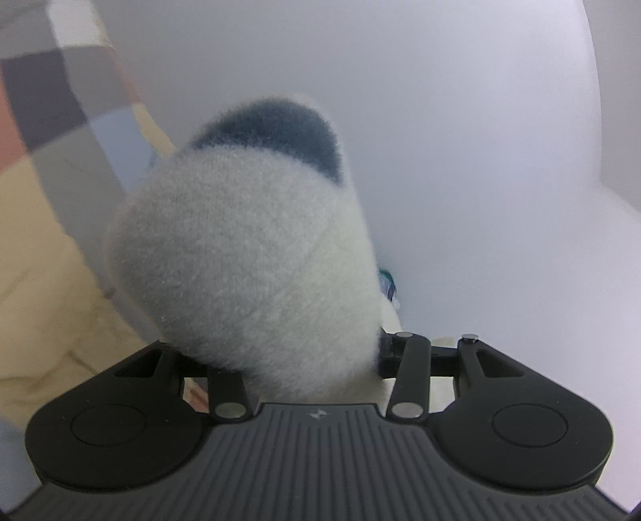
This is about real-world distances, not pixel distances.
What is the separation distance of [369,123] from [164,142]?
767 millimetres

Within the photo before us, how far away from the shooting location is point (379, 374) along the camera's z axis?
101 mm

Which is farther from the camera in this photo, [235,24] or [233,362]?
[235,24]

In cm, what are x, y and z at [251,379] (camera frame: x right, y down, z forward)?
(-2.0, 3.7, 8.0)

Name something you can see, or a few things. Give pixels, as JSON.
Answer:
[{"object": "fleece", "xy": [248, 257]}]

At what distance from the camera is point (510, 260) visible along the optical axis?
4.282 ft

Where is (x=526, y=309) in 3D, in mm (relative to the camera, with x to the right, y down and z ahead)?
(994, 285, 1188)

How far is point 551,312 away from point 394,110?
1.26 meters

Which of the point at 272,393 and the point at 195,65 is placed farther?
the point at 195,65

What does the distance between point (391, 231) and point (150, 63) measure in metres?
1.26

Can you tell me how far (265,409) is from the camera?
6.1 centimetres

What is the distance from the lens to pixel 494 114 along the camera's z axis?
1.07 m

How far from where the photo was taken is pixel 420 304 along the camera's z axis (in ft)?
4.65

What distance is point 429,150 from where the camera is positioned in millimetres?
1159

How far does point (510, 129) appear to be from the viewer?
1.10 metres

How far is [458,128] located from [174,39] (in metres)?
1.18

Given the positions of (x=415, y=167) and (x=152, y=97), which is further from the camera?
(x=415, y=167)

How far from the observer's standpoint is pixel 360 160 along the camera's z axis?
1.16 m
